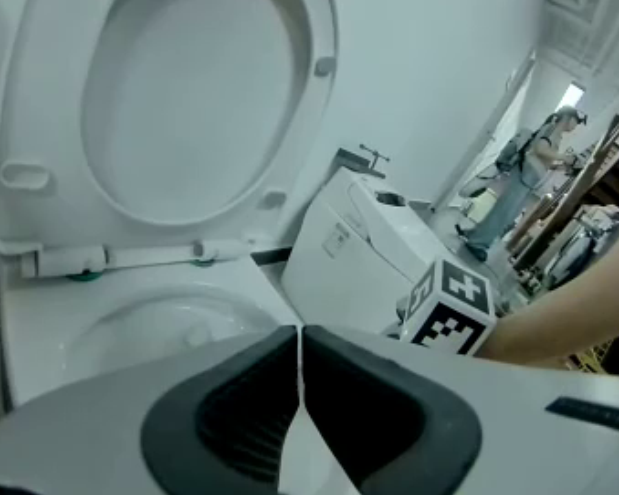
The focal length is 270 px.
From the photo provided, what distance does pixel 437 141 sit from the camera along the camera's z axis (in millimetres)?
1566

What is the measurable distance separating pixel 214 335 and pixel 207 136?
0.993ft

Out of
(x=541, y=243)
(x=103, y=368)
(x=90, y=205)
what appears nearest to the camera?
(x=90, y=205)

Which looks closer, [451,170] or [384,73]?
[384,73]

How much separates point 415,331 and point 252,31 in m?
0.329

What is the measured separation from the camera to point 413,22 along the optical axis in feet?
2.203

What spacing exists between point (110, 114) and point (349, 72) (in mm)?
674

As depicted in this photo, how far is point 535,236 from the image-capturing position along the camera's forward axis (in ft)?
9.369

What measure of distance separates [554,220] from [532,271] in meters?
0.881

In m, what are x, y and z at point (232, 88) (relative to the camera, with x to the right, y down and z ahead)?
(-0.081, -0.165, 0.252)

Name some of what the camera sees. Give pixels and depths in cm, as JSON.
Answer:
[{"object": "raised seat", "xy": [176, 66], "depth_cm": 19.9}]

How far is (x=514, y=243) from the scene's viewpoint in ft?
11.050

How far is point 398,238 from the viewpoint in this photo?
74.0 centimetres

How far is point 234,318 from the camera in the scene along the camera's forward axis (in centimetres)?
42.3

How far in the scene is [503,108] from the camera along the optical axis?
2.211 m

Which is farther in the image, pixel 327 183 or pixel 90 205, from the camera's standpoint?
pixel 327 183

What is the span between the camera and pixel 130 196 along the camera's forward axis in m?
0.247

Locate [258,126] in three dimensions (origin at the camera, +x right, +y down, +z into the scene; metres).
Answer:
(-0.061, -0.143, 0.305)
